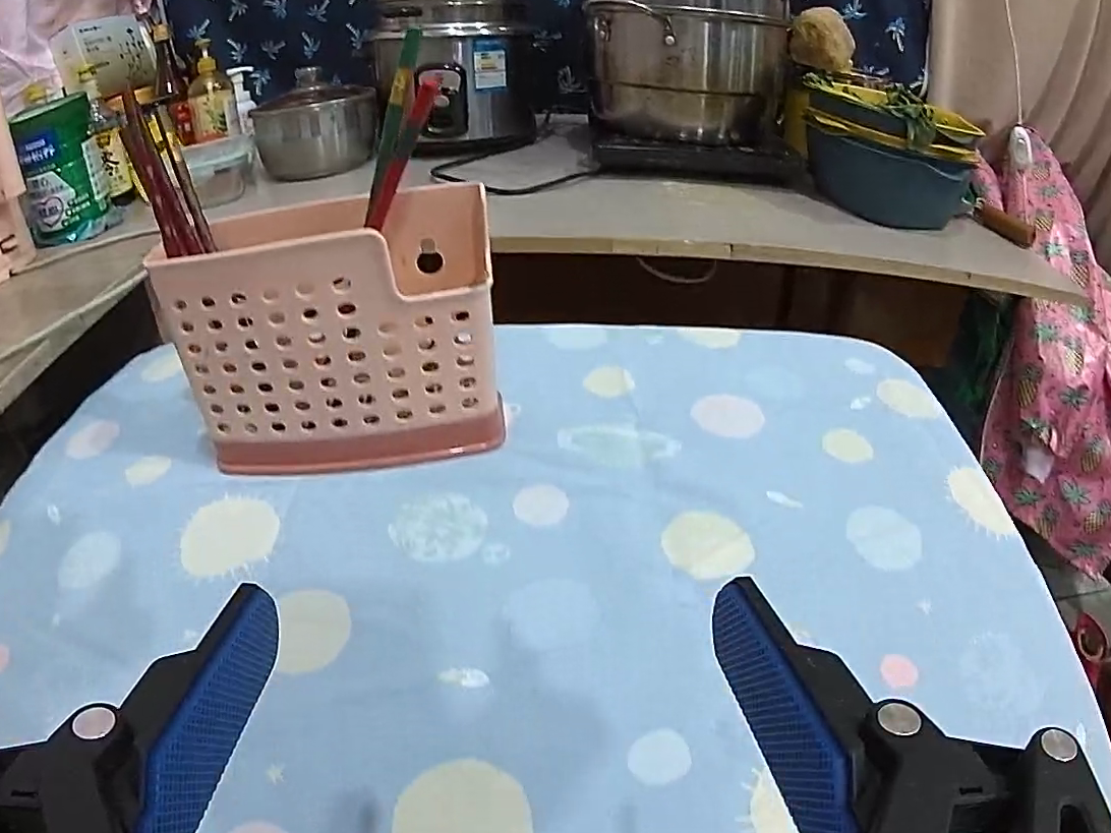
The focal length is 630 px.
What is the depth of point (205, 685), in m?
0.082
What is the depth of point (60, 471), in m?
0.380
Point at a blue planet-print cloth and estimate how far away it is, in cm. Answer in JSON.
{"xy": [494, 828], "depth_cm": 19.8}
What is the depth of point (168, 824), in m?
0.063
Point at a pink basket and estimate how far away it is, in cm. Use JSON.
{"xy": [337, 346], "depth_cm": 32.2}
